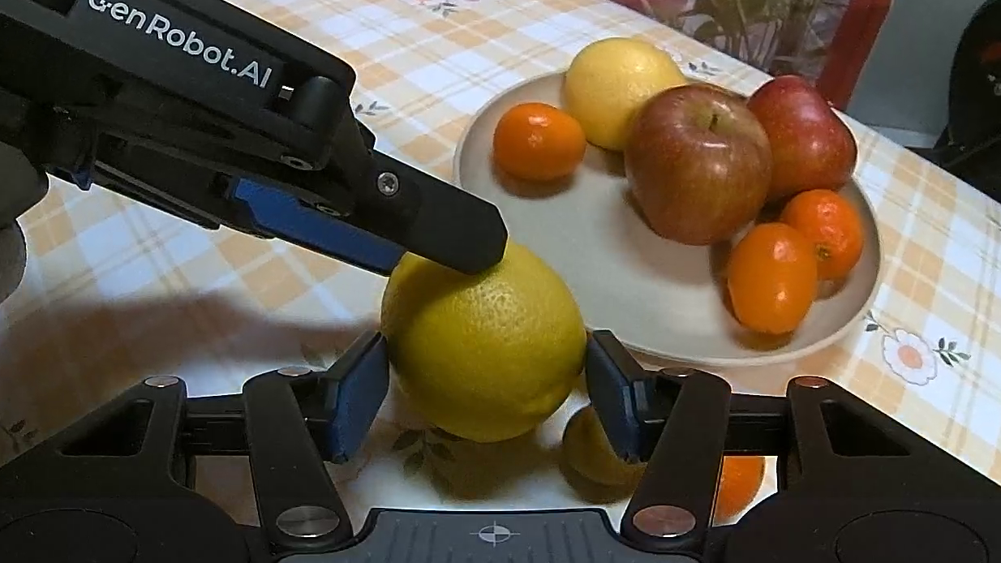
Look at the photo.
Could you tell me whether the tangerine at pixel (539, 142) would fit into a gap 2 cm wide? Answer: no
In terms of distance to the camera, which is greater: the lemon at pixel (485, 354) or the pale plate? Answer: pale plate
How far back from the lens is the tangerine at pixel (539, 142), in cm? Digits only. Answer: 26.5
